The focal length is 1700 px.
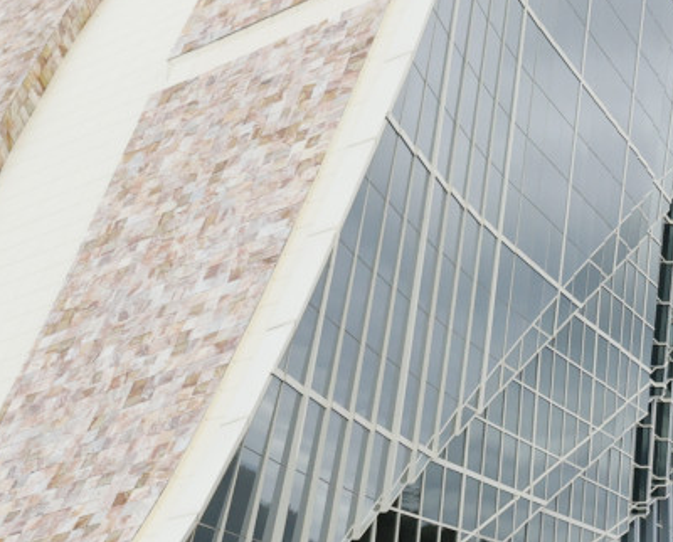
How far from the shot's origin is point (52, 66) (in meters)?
39.7

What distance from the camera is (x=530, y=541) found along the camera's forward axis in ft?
117

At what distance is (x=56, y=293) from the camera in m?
30.9

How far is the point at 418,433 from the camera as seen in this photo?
1182 inches

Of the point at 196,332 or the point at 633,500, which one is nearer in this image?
the point at 196,332

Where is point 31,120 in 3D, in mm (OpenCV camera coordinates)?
(-6783, -3335, 38384)

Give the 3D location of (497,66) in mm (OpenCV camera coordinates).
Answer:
(3106, -3939, 32996)

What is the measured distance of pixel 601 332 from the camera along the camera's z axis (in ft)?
132

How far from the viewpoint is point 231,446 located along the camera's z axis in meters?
24.2

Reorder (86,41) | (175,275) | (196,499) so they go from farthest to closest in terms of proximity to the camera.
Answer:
(86,41)
(175,275)
(196,499)

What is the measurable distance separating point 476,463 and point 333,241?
7840 mm

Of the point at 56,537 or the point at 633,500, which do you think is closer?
the point at 56,537

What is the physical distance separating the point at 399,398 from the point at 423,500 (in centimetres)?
216

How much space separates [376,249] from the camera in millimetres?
28050

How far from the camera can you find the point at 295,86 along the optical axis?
30.0 m

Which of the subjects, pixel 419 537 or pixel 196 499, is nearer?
pixel 196 499

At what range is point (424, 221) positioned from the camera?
29.8 meters

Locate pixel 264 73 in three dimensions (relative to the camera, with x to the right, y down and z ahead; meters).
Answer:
(-1.30, -3.59, 31.31)

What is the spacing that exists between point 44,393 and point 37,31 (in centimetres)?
1469

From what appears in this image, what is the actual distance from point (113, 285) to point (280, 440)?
218 inches

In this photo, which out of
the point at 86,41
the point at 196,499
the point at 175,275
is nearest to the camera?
the point at 196,499

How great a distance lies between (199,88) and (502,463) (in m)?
9.48

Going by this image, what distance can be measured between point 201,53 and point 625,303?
1380 cm
